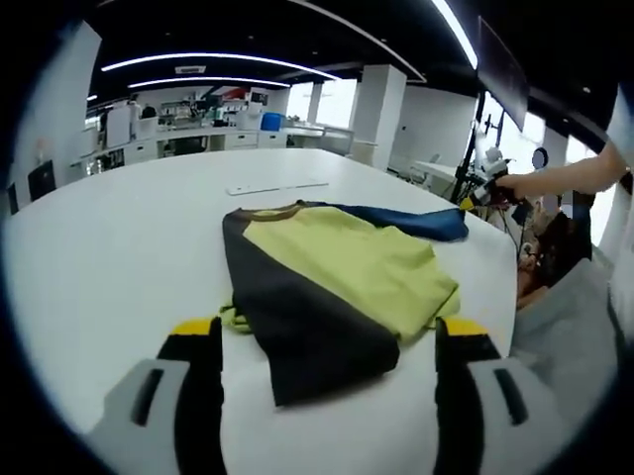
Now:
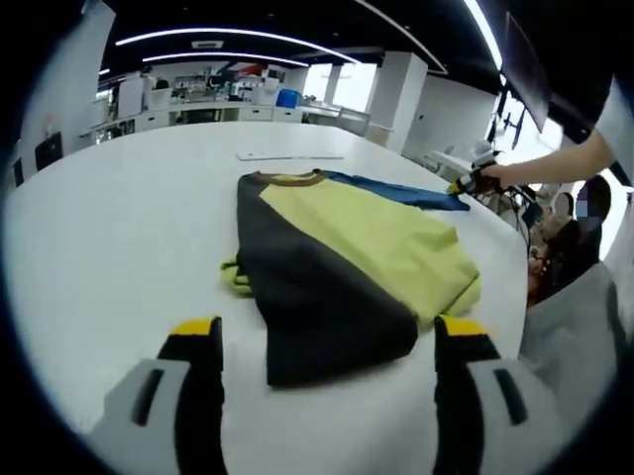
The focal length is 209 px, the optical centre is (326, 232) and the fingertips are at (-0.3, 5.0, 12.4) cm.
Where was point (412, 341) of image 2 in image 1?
[396, 357]
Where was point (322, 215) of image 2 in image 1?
[303, 248]
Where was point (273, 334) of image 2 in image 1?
[275, 363]
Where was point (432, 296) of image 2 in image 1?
[412, 314]
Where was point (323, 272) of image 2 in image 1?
[309, 305]
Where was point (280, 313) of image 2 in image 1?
[279, 343]
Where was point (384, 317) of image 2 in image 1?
[367, 339]
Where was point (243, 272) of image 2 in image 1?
[240, 312]
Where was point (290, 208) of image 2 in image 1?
[273, 244]
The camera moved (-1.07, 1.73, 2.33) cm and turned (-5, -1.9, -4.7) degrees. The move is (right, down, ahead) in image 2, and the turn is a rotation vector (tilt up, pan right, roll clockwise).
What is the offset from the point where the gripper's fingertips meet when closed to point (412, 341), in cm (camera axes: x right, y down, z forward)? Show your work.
In image 1: (396, 357)
Lens distortion: too large to triangulate
Depth ≈ 13.1 cm
Right of the camera ≈ 6.4 cm
Down from the camera ≈ 8.2 cm
From the fingertips = (right, down, depth) - fingertips = (6.4, 8.2, 13.1) - (-0.3, 5.0, 12.4) = (6.7, 3.2, 0.7) cm
Is that point where the fingertips would close? no
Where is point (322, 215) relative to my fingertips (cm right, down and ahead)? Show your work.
In image 1: (303, 248)
Lens distortion: small
Without the rotation = (303, 248) rotated by (5, 1.9, 4.7) degrees = (310, 228)
Parallax in y = 228 - 215 = 13 px
Pixels from centre = 228 - 232 = -4 px
Depth = (focal length × move down - pixels from centre × move ahead) / parallax = (209 × 1.73 - (-4) × 2.33) / 13 = (361.57 - (-9.32)) / 13 = 370.89 / 13 = 28.5 cm
Right of the camera = (x - centre x) × depth / focal length = (322 - 326) × 28.5 / 209 = -0.5 cm
Down from the camera = (y - centre y) × depth / focal length = (215 - 232) × 28.5 / 209 = -2.3 cm
From the fingertips = (right, down, depth) - fingertips = (-0.5, -2.3, 28.5) - (-0.3, 5.0, 12.4) = (-0.2, -7.3, 16.1) cm
Is that point where the fingertips would close? no
